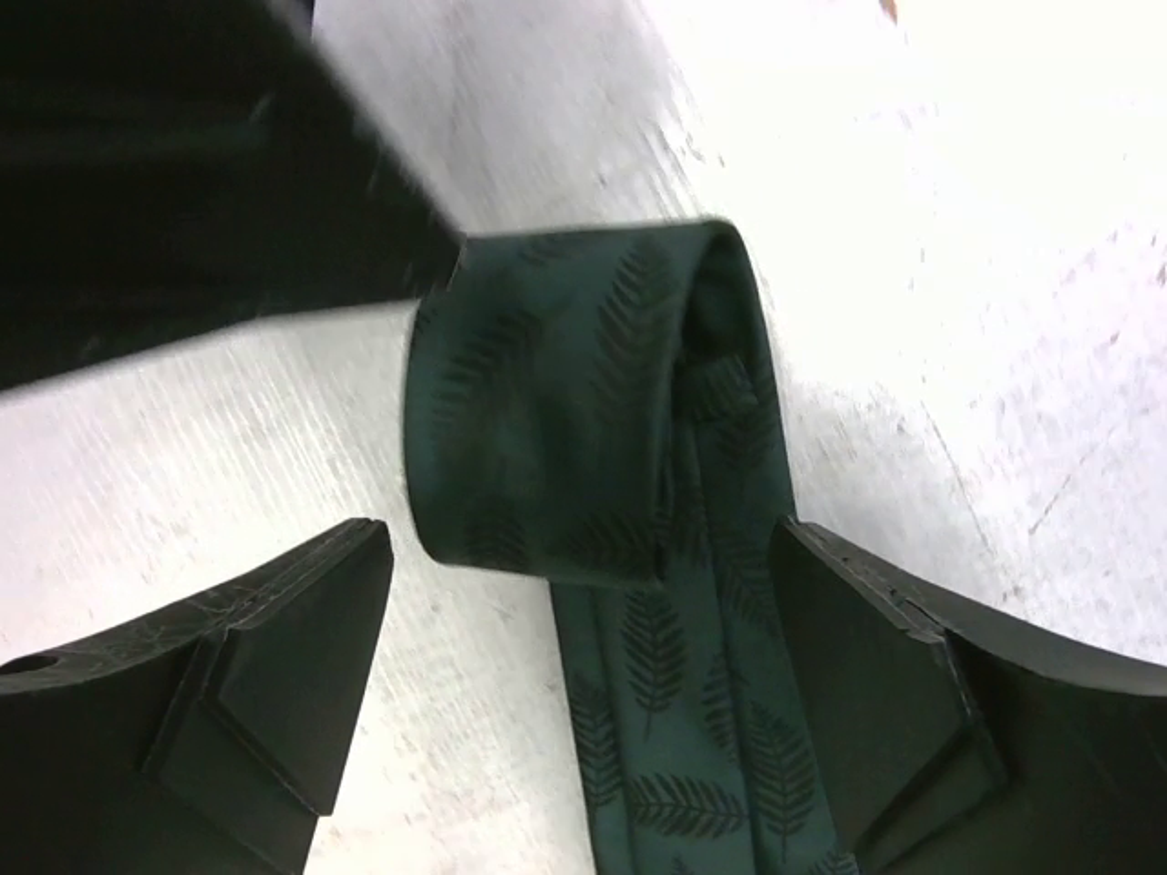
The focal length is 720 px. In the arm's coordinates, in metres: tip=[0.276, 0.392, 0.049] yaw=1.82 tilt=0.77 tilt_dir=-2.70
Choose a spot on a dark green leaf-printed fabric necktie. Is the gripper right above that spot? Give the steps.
Dark green leaf-printed fabric necktie: pixel (593, 429)
Where the gripper would land: (565, 525)
Error right in the picture ≈ 0.006 m
Error up in the picture ≈ 0.021 m
Picture right, in the arm's axes = (cos(yaw), sin(yaw)) = (cos(1.82), sin(1.82)) = (-0.247, 0.969)
Picture up, in the arm's axes = (-sin(yaw), cos(yaw)) = (-0.969, -0.247)
Move = error right · picture right + error up · picture up = 0.006 · (-0.247, 0.969) + 0.021 · (-0.969, -0.247) = (-0.022, 0.001) m
Target = tip + move = (0.276, 0.392) + (-0.022, 0.001) = (0.254, 0.393) m
Distance to move = √((-0.022)² + 0.001²) = 0.022 m
Lined up (within 0.02 m)? 0.022 ≥ 0.02, so no
